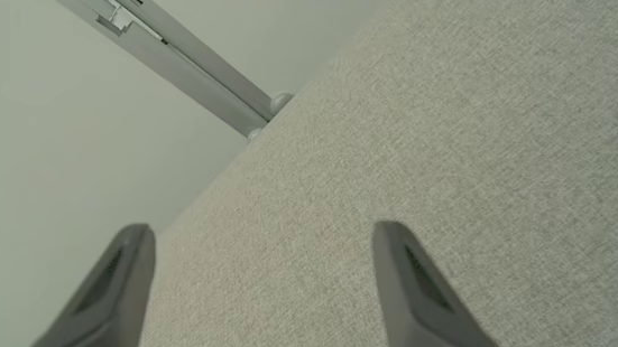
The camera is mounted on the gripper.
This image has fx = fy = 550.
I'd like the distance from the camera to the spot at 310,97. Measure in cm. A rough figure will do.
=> Roughly 42cm from the viewpoint.
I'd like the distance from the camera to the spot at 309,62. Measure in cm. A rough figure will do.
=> Roughly 77cm from the viewpoint.
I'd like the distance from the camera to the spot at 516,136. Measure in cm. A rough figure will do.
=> Roughly 25cm from the viewpoint.
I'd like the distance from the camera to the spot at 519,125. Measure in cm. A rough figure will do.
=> Roughly 25cm from the viewpoint.
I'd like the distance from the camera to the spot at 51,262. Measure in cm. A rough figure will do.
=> Roughly 83cm from the viewpoint.
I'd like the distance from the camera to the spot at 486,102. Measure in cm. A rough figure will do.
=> Roughly 27cm from the viewpoint.
